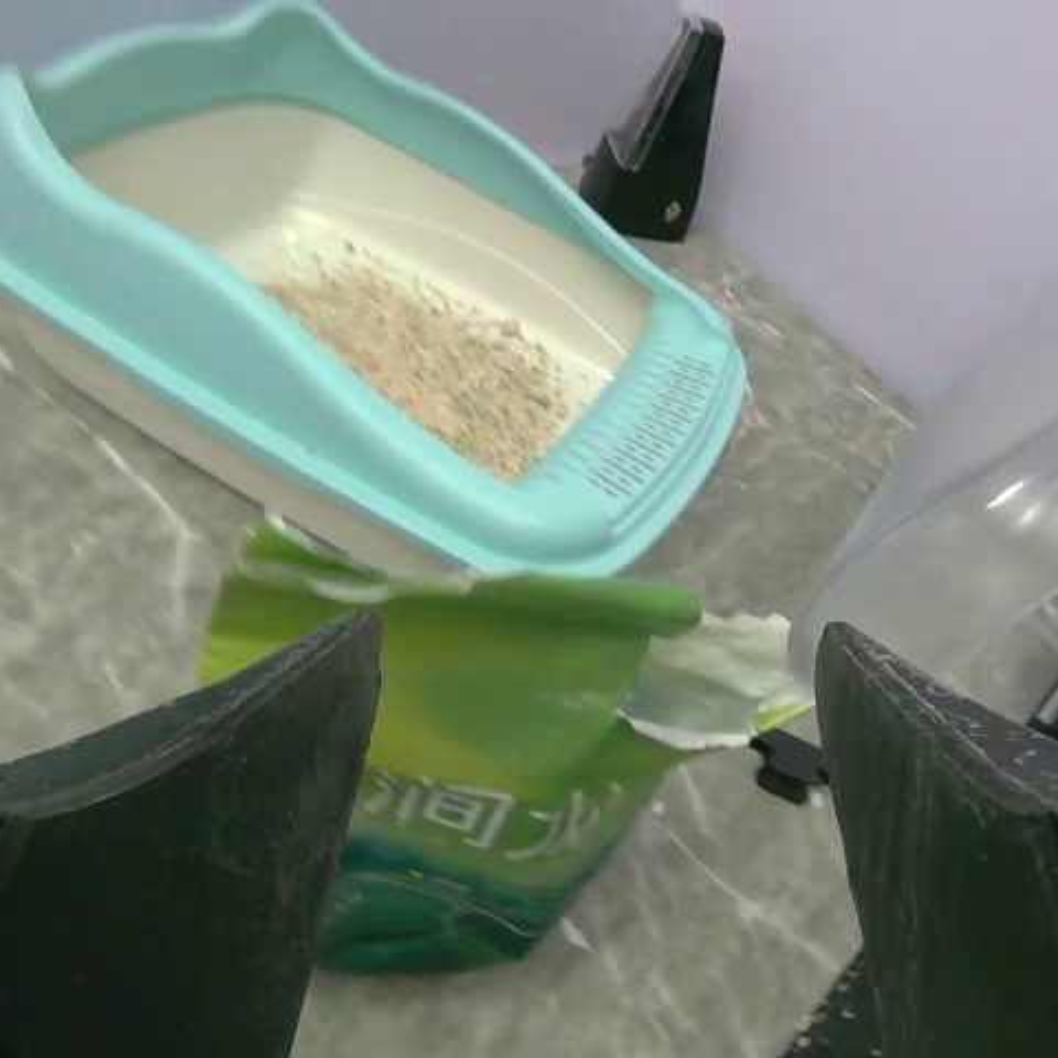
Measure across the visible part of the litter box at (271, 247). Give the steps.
True size ≈ 43.4 cm
Endpoints: (0, 68), (675, 514)
Size in the image = √((675 − 0)² + (514 − 68)²) = 809 px
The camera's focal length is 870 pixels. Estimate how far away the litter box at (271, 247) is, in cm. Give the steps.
Depth = focal length × true size ÷ size in the image = 870 × 43.4 ÷ 809 = 46.7 cm
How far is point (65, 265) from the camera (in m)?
0.47
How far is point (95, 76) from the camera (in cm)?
52.7
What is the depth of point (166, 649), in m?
0.47
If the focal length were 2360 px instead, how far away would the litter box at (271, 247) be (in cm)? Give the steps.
Depth = focal length × true size ÷ size in the image = 2360 × 43.4 ÷ 809 = 126.6 cm
